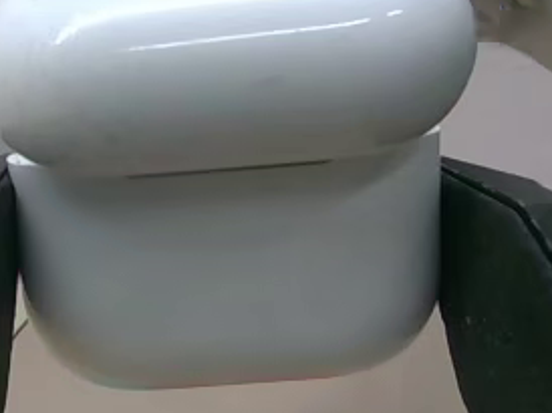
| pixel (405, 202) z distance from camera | 0.091 m |
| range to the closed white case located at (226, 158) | 0.082 m |
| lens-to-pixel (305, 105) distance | 0.078 m |
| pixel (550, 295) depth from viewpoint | 0.073 m |
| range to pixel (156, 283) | 0.091 m |
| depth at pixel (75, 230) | 0.088 m |
